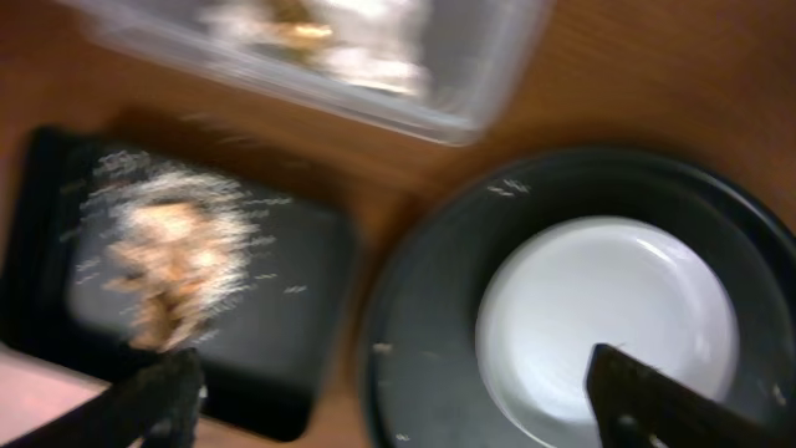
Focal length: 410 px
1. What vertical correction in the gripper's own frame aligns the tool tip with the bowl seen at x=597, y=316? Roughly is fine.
It's 13 centimeters down in the gripper's frame.
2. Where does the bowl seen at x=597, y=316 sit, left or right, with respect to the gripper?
Looks like right.
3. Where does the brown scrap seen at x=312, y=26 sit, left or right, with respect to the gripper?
Looks like left.
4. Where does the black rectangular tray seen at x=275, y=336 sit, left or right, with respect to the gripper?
Looks like left.
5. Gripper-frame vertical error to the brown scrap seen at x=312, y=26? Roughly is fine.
The gripper should go 7 centimeters up.
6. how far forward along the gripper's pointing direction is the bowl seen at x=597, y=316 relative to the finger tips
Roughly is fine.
19 centimeters along the approach axis.
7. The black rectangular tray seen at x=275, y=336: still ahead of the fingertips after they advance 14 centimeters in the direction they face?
Yes
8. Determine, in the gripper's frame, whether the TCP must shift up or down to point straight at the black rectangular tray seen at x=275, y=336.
Move the gripper down.
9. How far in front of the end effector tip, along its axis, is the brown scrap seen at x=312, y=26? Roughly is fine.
25 centimeters from the fingertips.
